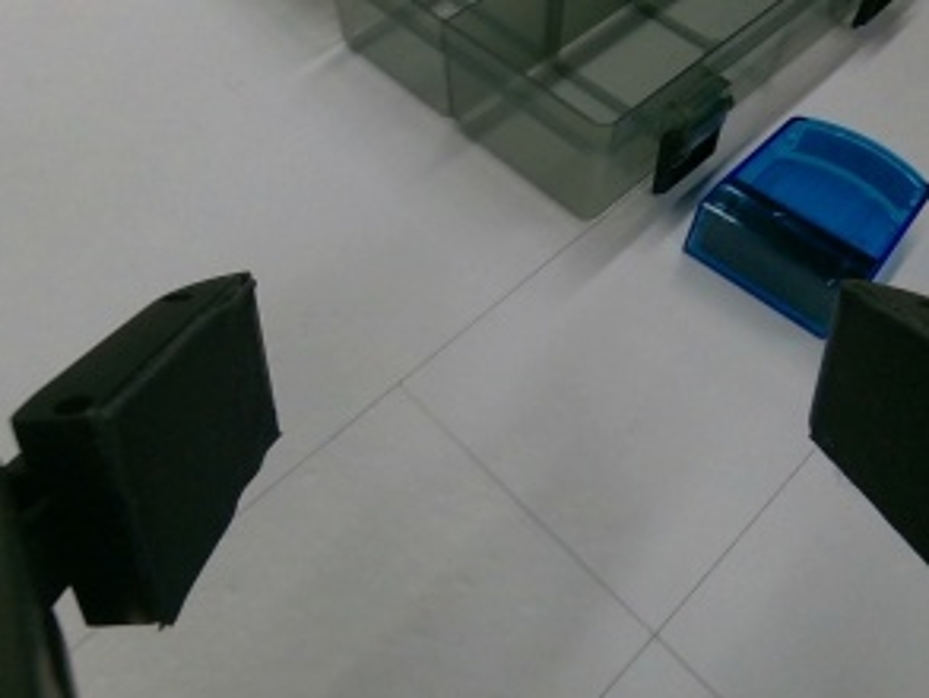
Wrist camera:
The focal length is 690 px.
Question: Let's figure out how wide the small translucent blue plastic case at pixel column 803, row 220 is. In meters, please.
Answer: 0.05 meters.

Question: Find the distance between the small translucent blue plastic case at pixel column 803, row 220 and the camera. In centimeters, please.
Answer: 19 centimeters.

